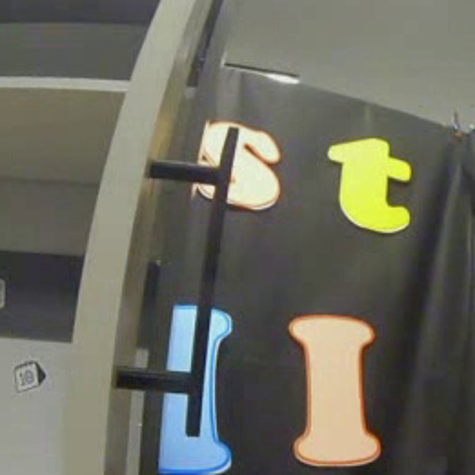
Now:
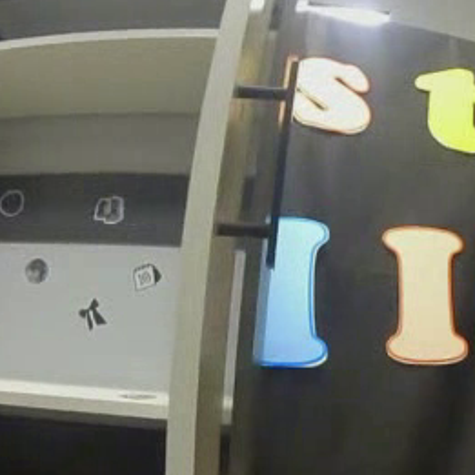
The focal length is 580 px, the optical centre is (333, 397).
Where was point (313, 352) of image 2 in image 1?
[216, 458]
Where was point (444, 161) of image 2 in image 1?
[355, 241]
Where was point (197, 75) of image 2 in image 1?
[98, 135]
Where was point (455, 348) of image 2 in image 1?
[367, 448]
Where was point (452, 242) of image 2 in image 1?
[362, 332]
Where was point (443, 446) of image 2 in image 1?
out of view
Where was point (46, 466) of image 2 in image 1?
out of view
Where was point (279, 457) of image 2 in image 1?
out of view
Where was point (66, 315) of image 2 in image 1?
out of view
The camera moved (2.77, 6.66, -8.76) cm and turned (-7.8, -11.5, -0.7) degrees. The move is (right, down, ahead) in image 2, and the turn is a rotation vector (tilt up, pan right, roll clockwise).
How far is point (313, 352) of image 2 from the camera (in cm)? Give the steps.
In image 1: (216, 458)
Lens distortion: too large to triangulate
Depth by eye ~ 94.9 cm
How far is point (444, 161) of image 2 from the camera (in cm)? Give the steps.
In image 1: (355, 241)
Lens distortion: too large to triangulate
Depth by eye ~ 111.6 cm
